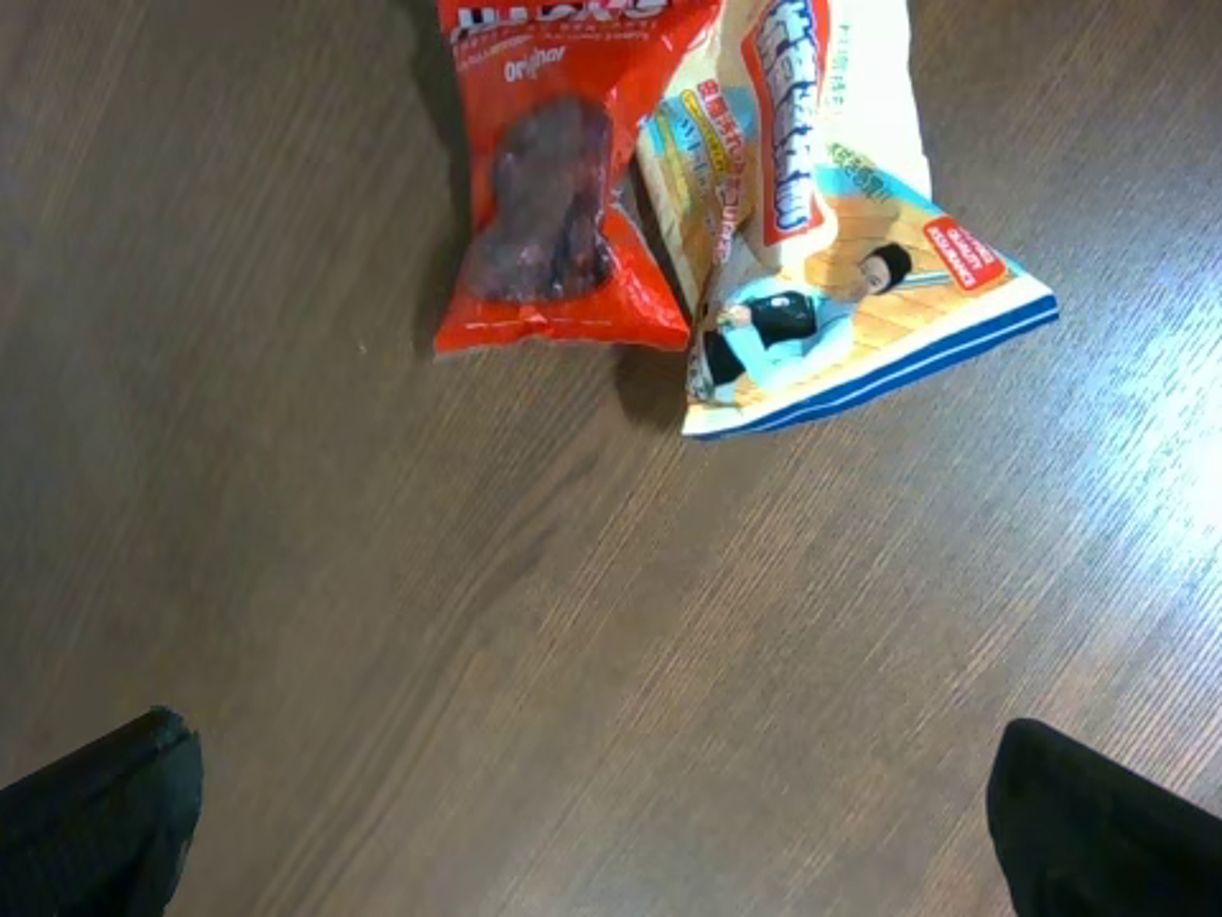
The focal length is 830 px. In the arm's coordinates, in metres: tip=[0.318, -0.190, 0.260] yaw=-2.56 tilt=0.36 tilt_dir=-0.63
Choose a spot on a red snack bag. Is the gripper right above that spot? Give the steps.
Red snack bag: pixel (566, 64)
Going straight down, the gripper lands at: (675, 480)
Offset right in the image: about -0.038 m
Offset up in the image: about 0.153 m
Image right, in the arm's axes = (cos(yaw), sin(yaw)) = (cos(-2.56), sin(-2.56)) = (-0.836, -0.549)
Image up, in the arm's axes = (-sin(yaw), cos(yaw)) = (0.549, -0.836)
Move = offset right * image right + offset up * image up = -0.038 * (-0.836, -0.549) + 0.153 * (0.549, -0.836) = (0.116, -0.107) m
New position = tip + move = (0.318, -0.190) + (0.116, -0.107) = (0.434, -0.297) m
Length of the move = sqrt(0.116^2 + (-0.107)^2) = 0.158 m
Lined up (within 0.02 m)? 0.158 >= 0.02, so no
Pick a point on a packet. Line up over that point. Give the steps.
Packet: pixel (849, 294)
Going straight down, the gripper lands at: (675, 480)
Offset right in the image: about 0.062 m
Offset up in the image: about 0.074 m
Image right, in the arm's axes = (cos(yaw), sin(yaw)) = (cos(-2.56), sin(-2.56)) = (-0.836, -0.549)
Image up, in the arm's axes = (-sin(yaw), cos(yaw)) = (0.549, -0.836)
Move = offset right * image right + offset up * image up = 0.062 * (-0.836, -0.549) + 0.074 * (0.549, -0.836) = (-0.011, -0.096) m
New position = tip + move = (0.318, -0.190) + (-0.011, -0.096) = (0.307, -0.286) m
Length of the move = sqrt((-0.011)^2 + (-0.096)^2) = 0.097 m
Already lined up (within 0.02 m)? 0.097 >= 0.02, so no
